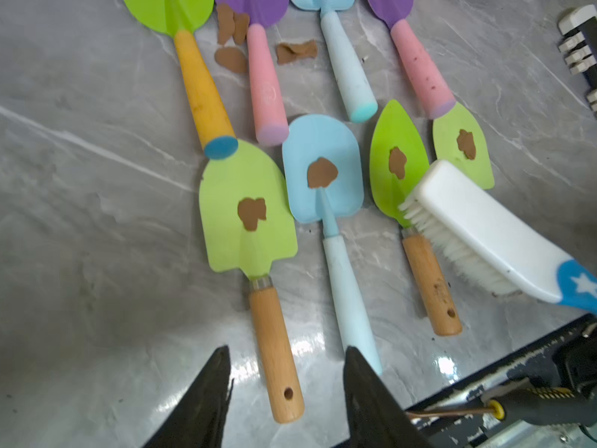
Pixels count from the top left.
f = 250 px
(1) Leave the rightmost of the two items and take the other. Which one gets taken, the light-green trowel at <231, 240> or the pointed green trowel at <386, 128>?
Solution: the light-green trowel
(2) In a horizontally flipped copy of this image, which side of the light-green trowel at <231, 240> would the pointed green trowel at <386, 128> be on, right or left?
Solution: left
(3) If paint floods the photo upward from the bottom, does the blue trowel at <319, 139> stay clear of it longer than the light-green trowel at <231, 240>?
Solution: yes
